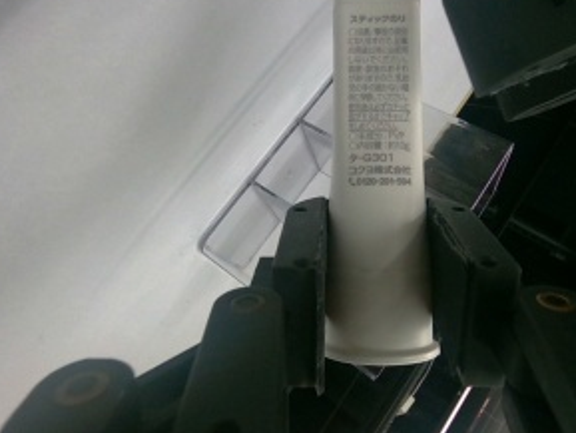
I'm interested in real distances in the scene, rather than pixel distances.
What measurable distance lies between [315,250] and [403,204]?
0.071ft

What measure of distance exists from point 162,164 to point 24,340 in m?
0.08

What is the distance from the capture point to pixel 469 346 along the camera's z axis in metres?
0.07

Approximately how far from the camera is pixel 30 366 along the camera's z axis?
0.18 meters

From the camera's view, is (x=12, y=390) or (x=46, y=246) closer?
(x=46, y=246)

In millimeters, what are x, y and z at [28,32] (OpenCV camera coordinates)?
(-64, -46, 115)

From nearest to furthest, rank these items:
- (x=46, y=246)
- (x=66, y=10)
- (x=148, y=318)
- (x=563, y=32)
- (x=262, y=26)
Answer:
(x=563, y=32) → (x=66, y=10) → (x=46, y=246) → (x=262, y=26) → (x=148, y=318)

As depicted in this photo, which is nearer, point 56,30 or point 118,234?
point 56,30

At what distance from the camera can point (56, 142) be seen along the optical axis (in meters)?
0.14

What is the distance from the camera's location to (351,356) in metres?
0.09

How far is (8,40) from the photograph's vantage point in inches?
4.43

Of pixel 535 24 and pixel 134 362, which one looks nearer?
pixel 535 24

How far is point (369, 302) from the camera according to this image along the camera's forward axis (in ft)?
0.29

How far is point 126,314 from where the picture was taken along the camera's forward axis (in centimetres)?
20.7

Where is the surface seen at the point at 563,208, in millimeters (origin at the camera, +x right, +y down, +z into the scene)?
(1410, -40, 2071)

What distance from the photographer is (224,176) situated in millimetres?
208

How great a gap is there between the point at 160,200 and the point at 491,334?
0.485 ft

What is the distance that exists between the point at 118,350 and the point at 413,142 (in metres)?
0.19

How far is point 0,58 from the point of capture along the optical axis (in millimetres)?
113

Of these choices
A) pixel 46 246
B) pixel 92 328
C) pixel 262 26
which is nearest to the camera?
pixel 46 246

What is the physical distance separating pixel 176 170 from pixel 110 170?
30mm

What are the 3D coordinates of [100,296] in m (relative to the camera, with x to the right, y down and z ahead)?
(-0.076, 0.032, 0.187)
